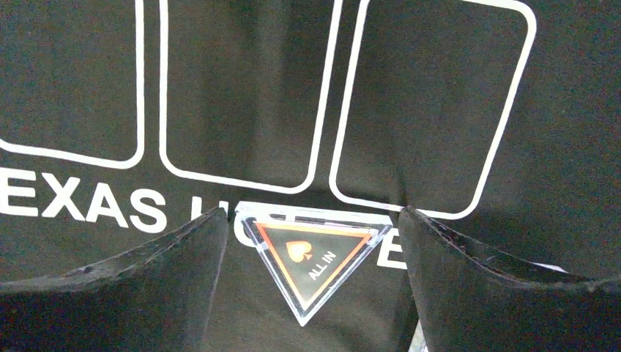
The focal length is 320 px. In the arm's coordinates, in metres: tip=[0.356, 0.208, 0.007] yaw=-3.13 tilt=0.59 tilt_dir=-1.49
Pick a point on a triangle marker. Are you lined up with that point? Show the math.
Triangle marker: pixel (313, 242)
Where the gripper would land: (311, 214)
Error right in the image ≈ 0.001 m
Error up in the image ≈ -0.011 m
Image right, in the arm's axes = (cos(yaw), sin(yaw)) = (cos(-3.13), sin(-3.13)) = (-1.000, -0.012)
Image up, in the arm's axes = (-sin(yaw), cos(yaw)) = (0.012, -1.000)
Move = error right × image right + error up × image up = 0.001 × (-1.000, -0.012) + (-0.011) × (0.012, -1.000) = (-0.001, 0.011) m
Goal = tip + move = (0.356, 0.208) + (-0.001, 0.011) = (0.355, 0.219) m
Distance to move = √((-0.001)² + 0.011²) = 0.011 m
Lined up (within 0.02 m)? 0.011 < 0.02, so yes
